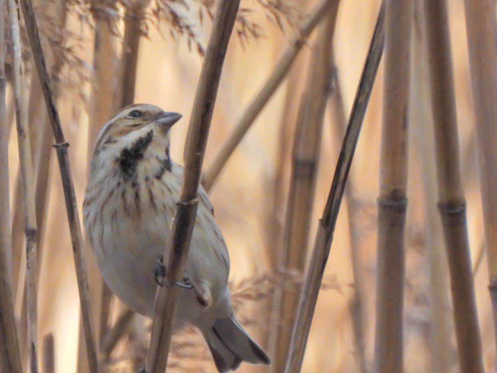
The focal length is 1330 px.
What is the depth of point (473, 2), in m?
0.408
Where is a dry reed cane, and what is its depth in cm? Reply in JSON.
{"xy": [27, 224], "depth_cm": 42.9}
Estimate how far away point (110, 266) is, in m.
0.521
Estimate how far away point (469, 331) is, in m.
0.409
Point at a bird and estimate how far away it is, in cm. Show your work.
Pixel: (146, 227)
Opposite edges: (105, 126), (228, 369)
Apparent size = √((228 − 105)² + (369 − 126)²) = 272 px
Real size ≈ 10.7 cm
Distance = focal length × real size ÷ apparent size = 1330 × 10.7 ÷ 272 = 52.3 cm
